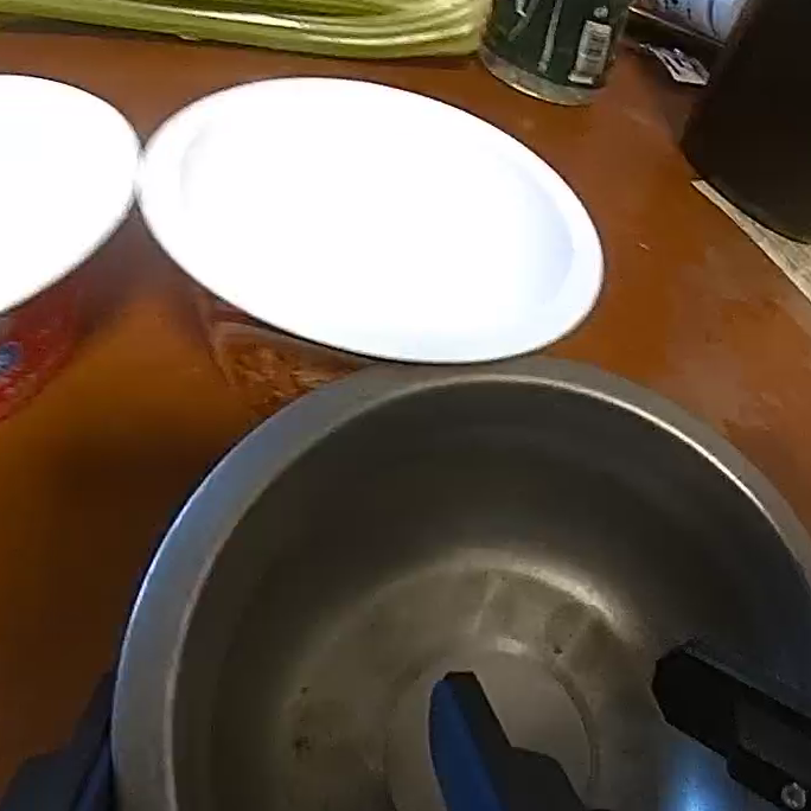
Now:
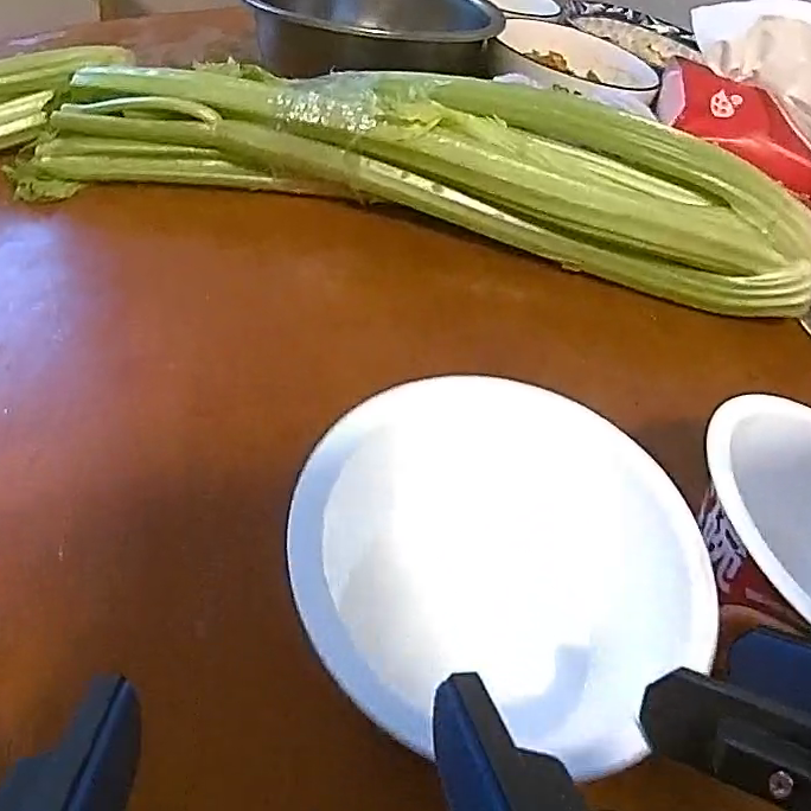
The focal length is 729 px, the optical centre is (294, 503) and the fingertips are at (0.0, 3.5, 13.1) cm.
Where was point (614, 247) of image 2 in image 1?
[230, 7]
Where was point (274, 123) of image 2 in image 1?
out of view
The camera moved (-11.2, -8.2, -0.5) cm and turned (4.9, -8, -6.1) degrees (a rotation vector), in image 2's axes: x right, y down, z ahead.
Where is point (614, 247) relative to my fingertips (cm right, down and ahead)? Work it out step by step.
Match in image 1: (230, 7)
Lens distortion: too large to triangulate
Depth by eye ≈ 29.4 cm
Right of the camera ≈ 14.6 cm
Down from the camera ≈ -11.7 cm
Offset = (right, down, depth) - fingertips = (14.6, -11.7, 29.4) - (0.0, 3.5, 13.1) = (14.6, -15.2, 16.3) cm
Is that point where the fingertips would close? no
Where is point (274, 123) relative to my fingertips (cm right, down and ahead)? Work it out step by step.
Match in image 1: out of view, so can't triangulate
Depth by eye ≈ 29.6 cm
Right of the camera ≈ -0.9 cm
Down from the camera ≈ -17.1 cm
Offset = (right, down, depth) - fingertips = (-0.9, -17.1, 29.6) - (0.0, 3.5, 13.1) = (-0.9, -20.6, 16.5) cm
Is that point where the fingertips would close? no
